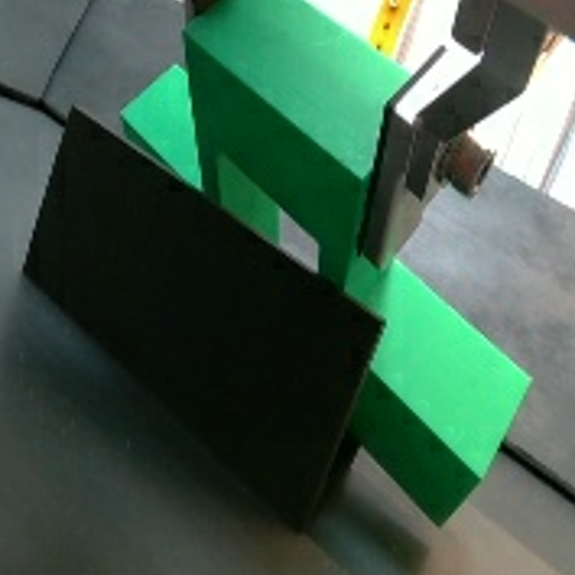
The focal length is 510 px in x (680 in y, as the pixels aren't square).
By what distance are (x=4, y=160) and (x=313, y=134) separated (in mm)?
207

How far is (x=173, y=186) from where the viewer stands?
0.158 meters

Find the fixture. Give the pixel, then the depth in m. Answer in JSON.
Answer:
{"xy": [186, 319], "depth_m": 0.154}

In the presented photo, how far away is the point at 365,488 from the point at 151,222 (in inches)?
4.04

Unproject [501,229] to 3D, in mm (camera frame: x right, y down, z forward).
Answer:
(177, -37, 425)

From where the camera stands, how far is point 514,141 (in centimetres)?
51.4

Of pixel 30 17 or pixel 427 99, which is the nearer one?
pixel 427 99

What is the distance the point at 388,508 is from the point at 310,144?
98 mm

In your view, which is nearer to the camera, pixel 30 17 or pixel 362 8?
pixel 30 17

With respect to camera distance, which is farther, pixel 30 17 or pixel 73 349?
pixel 30 17

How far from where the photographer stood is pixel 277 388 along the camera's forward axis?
0.473ft

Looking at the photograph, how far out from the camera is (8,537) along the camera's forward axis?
3.54 inches

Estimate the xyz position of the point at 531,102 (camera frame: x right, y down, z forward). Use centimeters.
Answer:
(24.5, -14.0, 51.3)

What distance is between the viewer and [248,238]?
0.147m

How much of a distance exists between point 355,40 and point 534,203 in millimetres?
324

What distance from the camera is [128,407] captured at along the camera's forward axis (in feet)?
0.477

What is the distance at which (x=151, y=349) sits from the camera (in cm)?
15.9

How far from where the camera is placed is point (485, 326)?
1.243ft
